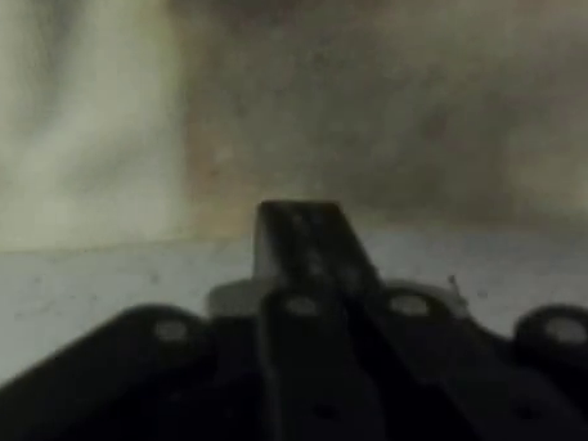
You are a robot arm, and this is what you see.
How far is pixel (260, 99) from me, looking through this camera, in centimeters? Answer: 23 cm.
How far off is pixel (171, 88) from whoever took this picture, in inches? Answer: 9 in.
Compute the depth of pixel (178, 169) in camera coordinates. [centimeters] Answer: 25 cm.
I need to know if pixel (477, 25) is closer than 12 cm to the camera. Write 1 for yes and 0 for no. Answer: 0
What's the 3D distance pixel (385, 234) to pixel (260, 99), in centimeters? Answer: 5 cm.
